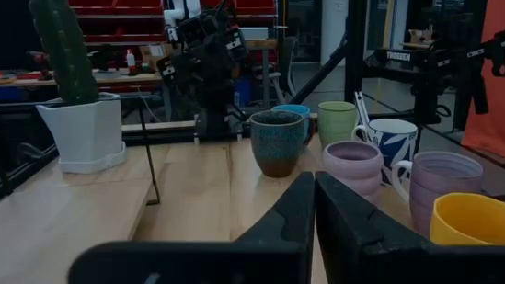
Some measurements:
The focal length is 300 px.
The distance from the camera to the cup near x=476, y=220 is 329 millimetres.
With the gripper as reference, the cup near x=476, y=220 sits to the right.
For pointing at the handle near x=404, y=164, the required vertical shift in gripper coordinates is down.
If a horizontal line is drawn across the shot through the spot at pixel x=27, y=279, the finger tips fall above it.
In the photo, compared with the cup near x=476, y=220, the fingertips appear higher.
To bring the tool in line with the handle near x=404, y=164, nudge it right.
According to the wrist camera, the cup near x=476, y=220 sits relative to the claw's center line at 145 millimetres down.
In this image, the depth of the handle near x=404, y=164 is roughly 440 millimetres.
